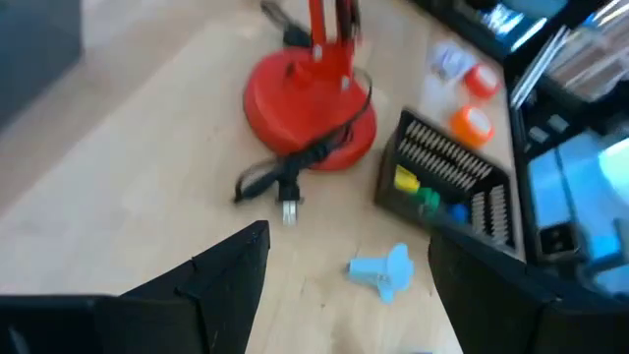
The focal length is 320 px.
(1) Please report the distance between the lens and point <473, 200>. (Unit: inches)
Solution: 15.1
(2) Please tell me the depth of point <305, 320> as seen from the camera. (Unit: inches)
Solution: 9.7
(3) Given point <260, 180> and point <124, 279>, return the one closer to the camera.
Solution: point <124, 279>
(4) Measure the straight-line distance from point <387, 274> to point <124, 279>. (Unit: inches)
Solution: 7.5
(5) point <387, 274> vs point <426, 38>, which is further away
Solution: point <426, 38>
(6) Depth reading at point <96, 221> (inches)?
Solution: 8.5
(7) Let me check the distance from point <305, 320> to point <260, 180>. (Unit: inches)
Solution: 4.5
